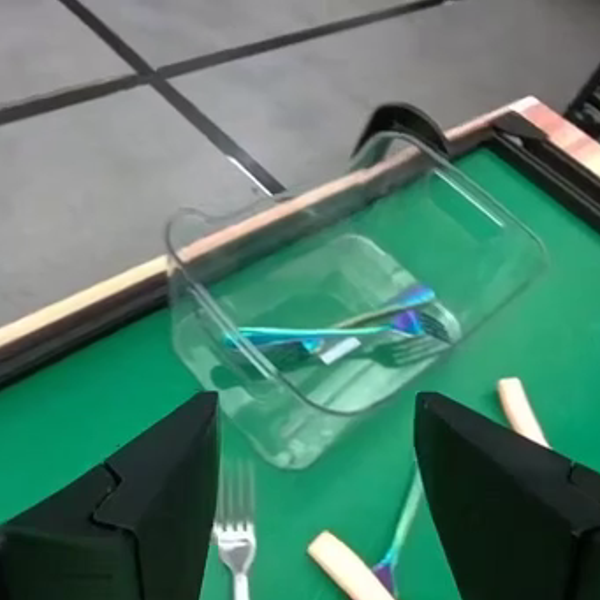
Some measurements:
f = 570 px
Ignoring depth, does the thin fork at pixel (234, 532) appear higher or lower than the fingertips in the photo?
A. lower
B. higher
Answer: A
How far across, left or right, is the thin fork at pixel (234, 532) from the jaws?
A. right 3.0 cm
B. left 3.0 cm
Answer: B
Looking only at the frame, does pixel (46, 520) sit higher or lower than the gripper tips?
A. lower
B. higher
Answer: A
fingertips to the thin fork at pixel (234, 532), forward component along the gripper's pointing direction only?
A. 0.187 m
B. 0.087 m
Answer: A
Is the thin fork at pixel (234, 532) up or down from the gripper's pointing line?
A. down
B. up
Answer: A
